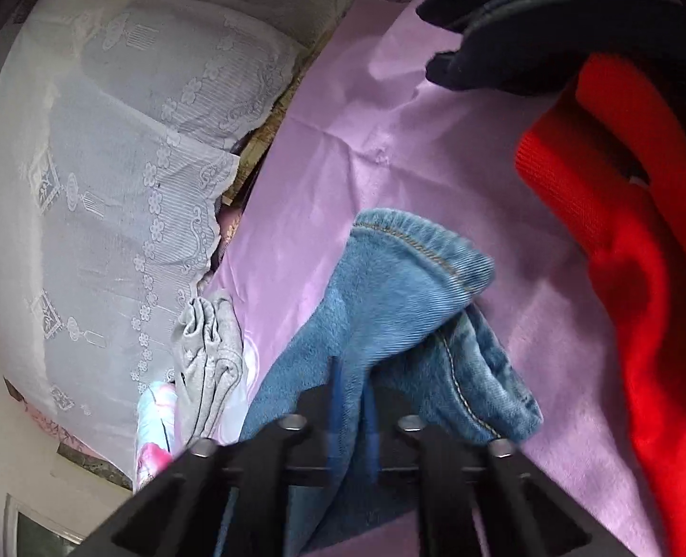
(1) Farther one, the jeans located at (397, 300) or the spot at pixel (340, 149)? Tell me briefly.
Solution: The spot at pixel (340, 149) is farther.
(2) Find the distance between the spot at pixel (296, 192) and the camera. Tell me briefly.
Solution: Roughly 34.8 cm.
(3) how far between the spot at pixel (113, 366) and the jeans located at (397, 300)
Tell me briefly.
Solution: It comes to 104.2 cm.
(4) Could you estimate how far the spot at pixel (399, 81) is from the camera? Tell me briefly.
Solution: Approximately 22.0 cm.
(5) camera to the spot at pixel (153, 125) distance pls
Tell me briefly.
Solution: Close to 40.9 cm.
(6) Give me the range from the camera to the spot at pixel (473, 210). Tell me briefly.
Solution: About 13.2 cm from the camera.
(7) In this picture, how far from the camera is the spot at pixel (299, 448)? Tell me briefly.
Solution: 6.5 cm.
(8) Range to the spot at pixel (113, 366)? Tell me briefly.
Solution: Looks like 72.2 cm.
